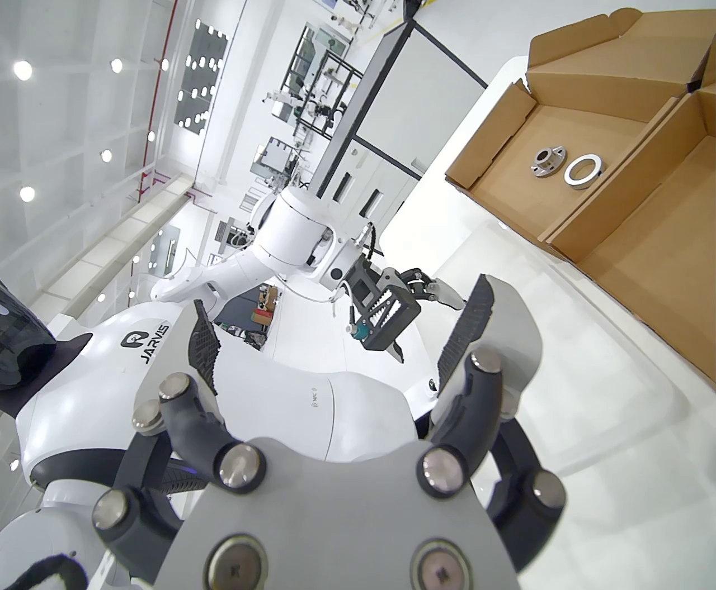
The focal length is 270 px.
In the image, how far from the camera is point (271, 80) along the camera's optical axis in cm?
500.8

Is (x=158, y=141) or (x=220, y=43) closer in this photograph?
(x=220, y=43)

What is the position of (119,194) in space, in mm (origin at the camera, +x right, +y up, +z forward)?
(-4383, 1812, 5193)

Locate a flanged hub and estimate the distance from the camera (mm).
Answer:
(548, 161), 416 mm

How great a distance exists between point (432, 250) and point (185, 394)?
2.115 feet

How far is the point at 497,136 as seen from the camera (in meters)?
0.53

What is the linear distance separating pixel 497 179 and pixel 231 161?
256.66 inches

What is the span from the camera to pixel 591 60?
0.38 m

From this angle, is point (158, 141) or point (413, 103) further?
point (158, 141)

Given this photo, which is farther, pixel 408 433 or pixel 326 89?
pixel 326 89

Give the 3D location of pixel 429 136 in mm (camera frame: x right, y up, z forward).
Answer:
(310, 532, 925)

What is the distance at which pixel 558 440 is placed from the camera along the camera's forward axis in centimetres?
29.3

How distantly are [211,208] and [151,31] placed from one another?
10.848ft

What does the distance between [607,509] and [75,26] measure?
587.4cm

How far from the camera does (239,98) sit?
5.18 metres

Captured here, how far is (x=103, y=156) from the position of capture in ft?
14.79

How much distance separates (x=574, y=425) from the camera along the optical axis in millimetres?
284

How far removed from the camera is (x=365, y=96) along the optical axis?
83.1 cm
